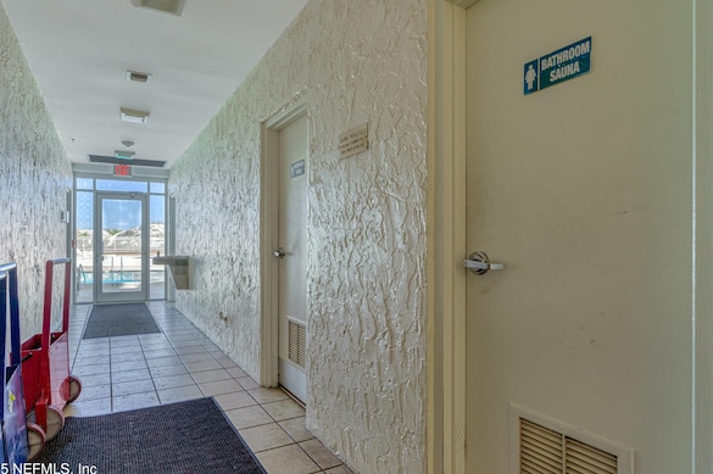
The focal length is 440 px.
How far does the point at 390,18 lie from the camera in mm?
1817

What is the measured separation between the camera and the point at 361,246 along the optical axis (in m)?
2.04

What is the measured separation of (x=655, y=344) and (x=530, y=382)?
0.39 metres

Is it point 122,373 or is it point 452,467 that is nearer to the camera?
point 452,467

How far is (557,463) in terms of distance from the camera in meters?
1.26

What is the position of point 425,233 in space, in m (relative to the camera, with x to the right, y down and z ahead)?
(0.26, -0.01, 1.61)

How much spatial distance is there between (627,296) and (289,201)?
95.7 inches

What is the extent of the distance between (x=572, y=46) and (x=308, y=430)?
2.30m

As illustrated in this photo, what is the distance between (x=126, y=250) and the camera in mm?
8070

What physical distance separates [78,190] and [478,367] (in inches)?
328

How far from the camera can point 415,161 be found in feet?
5.47

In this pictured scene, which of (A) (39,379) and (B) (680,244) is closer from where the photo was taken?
(B) (680,244)

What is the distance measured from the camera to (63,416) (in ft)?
8.73

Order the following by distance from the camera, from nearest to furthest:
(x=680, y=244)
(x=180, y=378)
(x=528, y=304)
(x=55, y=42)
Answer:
(x=680, y=244)
(x=528, y=304)
(x=55, y=42)
(x=180, y=378)

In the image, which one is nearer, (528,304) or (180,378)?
(528,304)

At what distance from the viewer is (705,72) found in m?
0.89

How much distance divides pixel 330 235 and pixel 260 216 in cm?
121

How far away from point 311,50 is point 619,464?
7.74 feet

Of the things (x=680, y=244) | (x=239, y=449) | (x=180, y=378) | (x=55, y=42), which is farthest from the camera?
(x=180, y=378)

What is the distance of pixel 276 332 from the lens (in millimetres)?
3333

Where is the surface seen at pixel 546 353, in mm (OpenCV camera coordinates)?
(554, 341, 1274)

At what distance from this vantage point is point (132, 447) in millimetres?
2330

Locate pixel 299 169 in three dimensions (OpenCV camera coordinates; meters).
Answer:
(-0.40, -0.47, 3.02)
